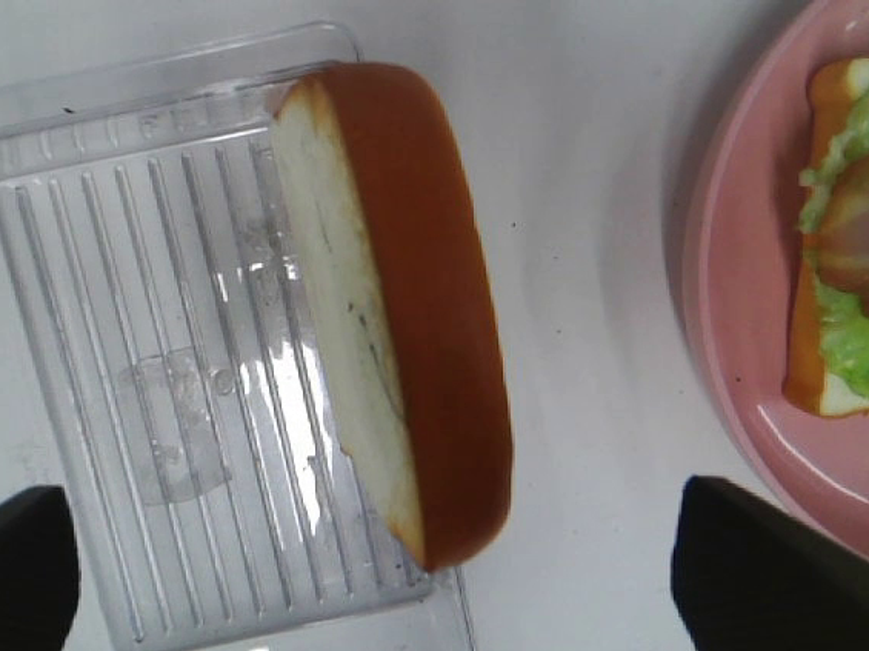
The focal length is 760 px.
Only counting the approach direction, the bread slice @ (389, 257) is forward of the fingertip plane by 1.5 centimetres.
You point straight at the bread slice @ (389, 257) after moving 0.3 centimetres right and 4.2 centimetres up.
